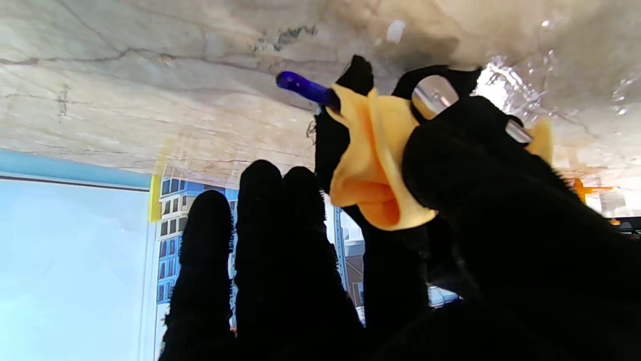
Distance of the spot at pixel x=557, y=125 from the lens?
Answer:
about 0.189 meters
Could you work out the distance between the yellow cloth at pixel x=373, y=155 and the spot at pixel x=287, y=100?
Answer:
about 0.098 meters
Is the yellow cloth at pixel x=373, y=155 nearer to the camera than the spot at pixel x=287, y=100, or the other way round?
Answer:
the yellow cloth at pixel x=373, y=155
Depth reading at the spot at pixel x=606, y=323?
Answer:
about 0.042 meters
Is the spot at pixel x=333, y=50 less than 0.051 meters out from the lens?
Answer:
no
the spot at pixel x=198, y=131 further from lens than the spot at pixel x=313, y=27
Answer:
yes
